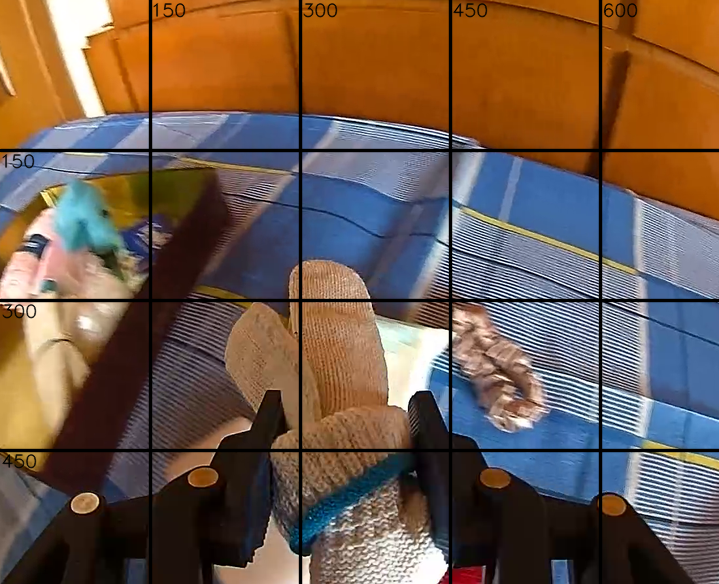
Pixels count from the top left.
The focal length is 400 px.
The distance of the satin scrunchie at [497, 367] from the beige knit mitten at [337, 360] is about 14.2 cm.
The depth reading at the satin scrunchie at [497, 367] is 22.2 cm.
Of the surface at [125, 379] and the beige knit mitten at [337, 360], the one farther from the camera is the surface at [125, 379].
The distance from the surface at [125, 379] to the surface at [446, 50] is 42.0 cm.
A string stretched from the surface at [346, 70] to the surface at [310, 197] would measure 20.1 cm.
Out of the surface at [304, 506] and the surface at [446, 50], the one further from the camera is the surface at [446, 50].
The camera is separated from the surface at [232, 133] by 46.0 cm.
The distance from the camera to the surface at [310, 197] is 35.3 cm.
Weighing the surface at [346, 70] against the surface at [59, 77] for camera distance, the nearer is the surface at [346, 70].
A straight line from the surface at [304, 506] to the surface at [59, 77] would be 214.2 cm long.
